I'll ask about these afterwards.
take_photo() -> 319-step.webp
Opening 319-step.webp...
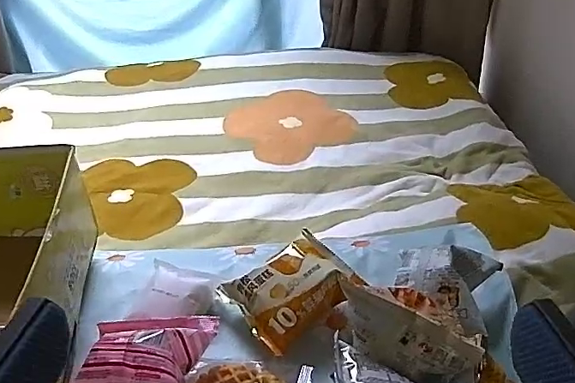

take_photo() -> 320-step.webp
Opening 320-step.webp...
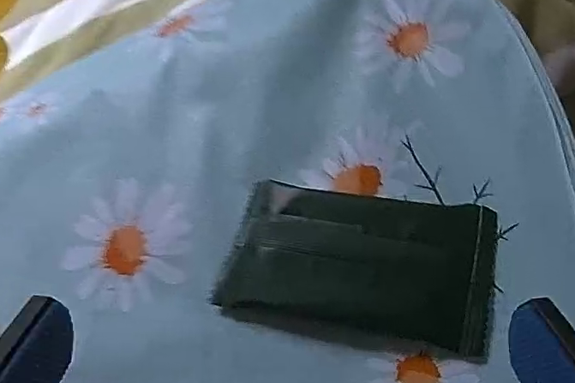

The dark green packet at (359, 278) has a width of 0.055 metres.
